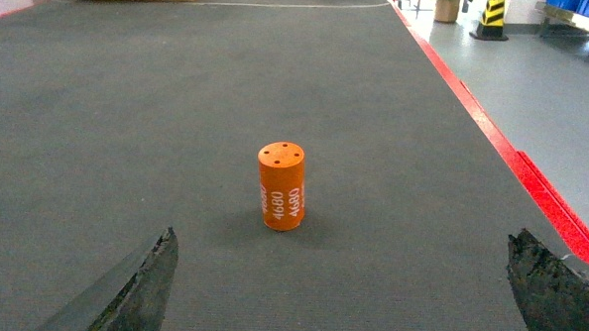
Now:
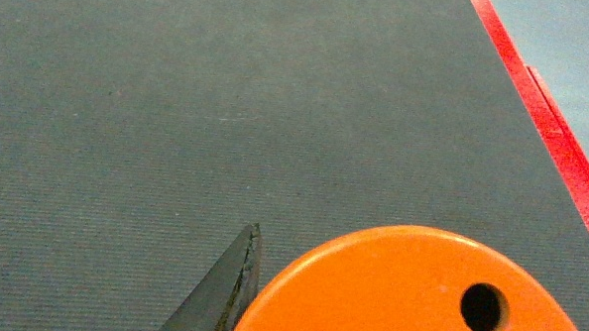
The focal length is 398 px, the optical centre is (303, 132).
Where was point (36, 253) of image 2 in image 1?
[190, 273]
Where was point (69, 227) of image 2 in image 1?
[208, 259]
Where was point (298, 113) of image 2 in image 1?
[346, 190]
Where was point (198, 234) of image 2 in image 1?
[287, 260]
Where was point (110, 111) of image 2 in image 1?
[223, 196]
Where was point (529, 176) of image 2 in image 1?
[520, 220]
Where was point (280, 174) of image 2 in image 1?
[337, 226]
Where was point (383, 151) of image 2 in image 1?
[407, 209]
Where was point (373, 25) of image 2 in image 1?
[394, 134]
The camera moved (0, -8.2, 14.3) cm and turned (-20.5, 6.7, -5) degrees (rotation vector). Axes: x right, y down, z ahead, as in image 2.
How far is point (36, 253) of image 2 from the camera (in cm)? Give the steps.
Same point in image 1: (190, 273)
Lens distortion: small
With the camera's turn undone = (190, 273) rotated by (20.5, -6.7, 5) degrees = (139, 116)
Parallax in y = 116 − 253 = -137 px
Pixels from centre = 116 − 132 = -16 px
Depth = (focal length × move down − pixels from centre × move ahead) / parallax = (398 × (-8.2) − (-16) × 14.3) / (-137) = (-3263.6 − (-228.8)) / (-137) = -3034.8 / (-137) = 22.2 cm
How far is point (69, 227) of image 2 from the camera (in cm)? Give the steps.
Same point in image 1: (208, 259)
Lens distortion: small
With the camera's turn undone = (208, 259) rotated by (20.5, -6.7, 5) degrees = (158, 104)
Parallax in y = 104 − 227 = -123 px
Pixels from centre = 104 − 132 = -28 px
Depth = (focal length × move down − pixels from centre × move ahead) / parallax = (398 × (-8.2) − (-28) × 14.3) / (-123) = (-3263.6 − (-400.4)) / (-123) = -2863.2 / (-123) = 23.3 cm
